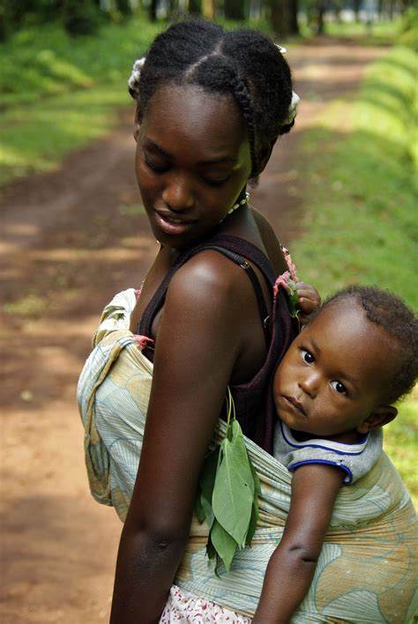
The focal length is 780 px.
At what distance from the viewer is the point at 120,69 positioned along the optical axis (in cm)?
1870

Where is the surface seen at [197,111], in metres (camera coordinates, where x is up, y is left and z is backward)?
(0.39, 0.02, -1.52)

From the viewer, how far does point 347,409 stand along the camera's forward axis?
164 cm

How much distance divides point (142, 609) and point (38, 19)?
21.2 m

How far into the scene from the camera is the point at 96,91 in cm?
1628

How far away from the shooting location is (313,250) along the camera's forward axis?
7.36 meters

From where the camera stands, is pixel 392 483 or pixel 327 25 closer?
pixel 392 483

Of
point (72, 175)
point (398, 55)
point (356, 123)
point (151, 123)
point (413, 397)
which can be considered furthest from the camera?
point (398, 55)

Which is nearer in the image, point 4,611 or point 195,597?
point 195,597

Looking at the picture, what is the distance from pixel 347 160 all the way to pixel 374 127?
2.69m

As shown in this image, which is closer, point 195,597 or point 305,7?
point 195,597

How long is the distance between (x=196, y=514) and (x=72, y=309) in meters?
4.92

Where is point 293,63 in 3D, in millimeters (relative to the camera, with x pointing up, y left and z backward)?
(7386, -2497, -23000)

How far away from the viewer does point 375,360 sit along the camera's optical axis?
1.63m

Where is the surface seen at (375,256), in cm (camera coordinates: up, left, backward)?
(52, -157, -733)

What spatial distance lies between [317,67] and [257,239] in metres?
22.3

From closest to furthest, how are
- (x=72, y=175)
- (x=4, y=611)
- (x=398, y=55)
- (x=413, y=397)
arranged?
(x=4, y=611)
(x=413, y=397)
(x=72, y=175)
(x=398, y=55)

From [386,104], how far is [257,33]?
14621mm

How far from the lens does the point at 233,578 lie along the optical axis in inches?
66.4

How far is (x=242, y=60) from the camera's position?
5.20 feet

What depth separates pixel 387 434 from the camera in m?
4.26

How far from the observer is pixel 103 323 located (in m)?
1.90

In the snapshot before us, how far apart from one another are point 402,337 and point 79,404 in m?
0.74
